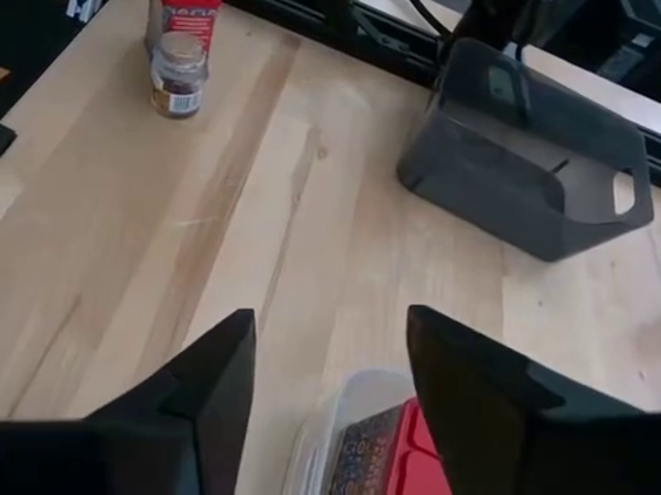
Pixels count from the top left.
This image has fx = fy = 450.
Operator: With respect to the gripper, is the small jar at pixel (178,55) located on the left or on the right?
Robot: left
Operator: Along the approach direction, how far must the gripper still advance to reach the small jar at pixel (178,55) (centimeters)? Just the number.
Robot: 25.9
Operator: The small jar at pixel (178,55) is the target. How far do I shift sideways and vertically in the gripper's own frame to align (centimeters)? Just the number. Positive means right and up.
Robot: (-8.7, 7.3)
